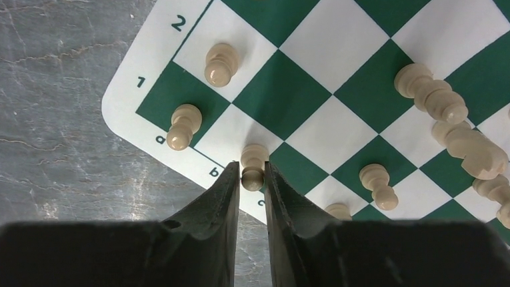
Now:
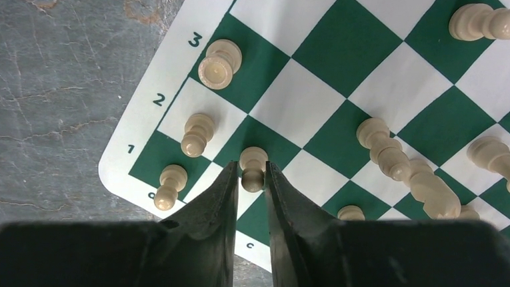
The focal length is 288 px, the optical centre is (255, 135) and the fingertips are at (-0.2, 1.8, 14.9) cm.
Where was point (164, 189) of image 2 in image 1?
[178, 127]
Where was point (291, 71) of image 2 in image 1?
[332, 0]
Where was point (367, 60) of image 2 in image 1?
out of view
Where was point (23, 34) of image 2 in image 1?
out of view
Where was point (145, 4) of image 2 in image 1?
out of view
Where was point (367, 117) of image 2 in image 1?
[408, 62]
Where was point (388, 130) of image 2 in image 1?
[432, 76]
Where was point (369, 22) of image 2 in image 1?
out of view
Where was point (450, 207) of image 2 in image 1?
[497, 161]
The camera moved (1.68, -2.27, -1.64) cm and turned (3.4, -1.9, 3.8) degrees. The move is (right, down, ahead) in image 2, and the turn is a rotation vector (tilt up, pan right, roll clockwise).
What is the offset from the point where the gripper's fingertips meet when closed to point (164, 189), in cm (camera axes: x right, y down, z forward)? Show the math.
In image 1: (178, 127)
Lens distortion: small
Without the rotation = (178, 127) rotated by (-3.4, 1.9, -3.8) degrees = (188, 149)
Disparity in y = 149 - 189 = -40 px
Pixels from centre = 149 - 135 = 14 px
Depth = (focal length * move down - pixels from centre * move ahead) / disparity = (288 * (-2.27) - 14 * (-1.64)) / (-40) = (-653.76 - (-22.96)) / (-40) = -630.8 / (-40) = 15.8 cm
Right of the camera = (x - centre x) * depth / focal length = (164 - 255) * 15.8 / 288 = -5.0 cm
Down from the camera = (y - centre y) * depth / focal length = (189 - 135) * 15.8 / 288 = 3.0 cm
From the fingertips = (right, down, depth) - fingertips = (-5.0, 3.0, 15.8) - (-0.2, 1.8, 14.9) = (-4.8, 1.2, 0.9) cm
Between the fingers? maybe
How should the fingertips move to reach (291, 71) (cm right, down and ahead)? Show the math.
In image 1: (332, 0)
Lens distortion: small
Without the rotation = (332, 0) rotated by (-3.4, 1.9, -3.8) degrees = (332, 14)
Disparity in y = 14 - 71 = -57 px
Pixels from centre = 14 - 135 = -121 px
Depth = (focal length * move down - pixels from centre * move ahead) / disparity = (288 * (-2.27) - (-121) * (-1.64)) / (-57) = (-653.76 - 198.44) / (-57) = -852.2 / (-57) = 15.0 cm
Right of the camera = (x - centre x) * depth / focal length = (291 - 255) * 15.0 / 288 = 1.9 cm
Down from the camera = (y - centre y) * depth / focal length = (71 - 135) * 15.0 / 288 = -3.3 cm
From the fingertips = (right, down, depth) - fingertips = (1.9, -3.3, 15.0) - (-0.2, 1.8, 14.9) = (2.1, -5.1, 0.1) cm
Between the fingers? no
